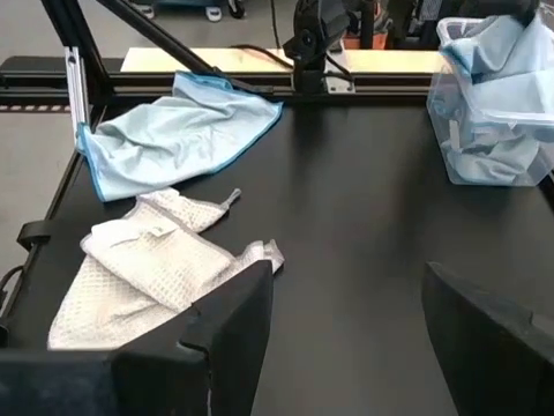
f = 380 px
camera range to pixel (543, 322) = 6.5 centimetres
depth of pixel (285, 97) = 67.5 centimetres
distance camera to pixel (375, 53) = 77.5 centimetres
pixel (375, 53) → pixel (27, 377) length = 84.7 centimetres
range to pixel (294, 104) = 68.4 centimetres
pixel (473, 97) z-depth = 46.6 centimetres
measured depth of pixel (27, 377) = 3.7 centimetres
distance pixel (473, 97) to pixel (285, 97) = 32.4 centimetres
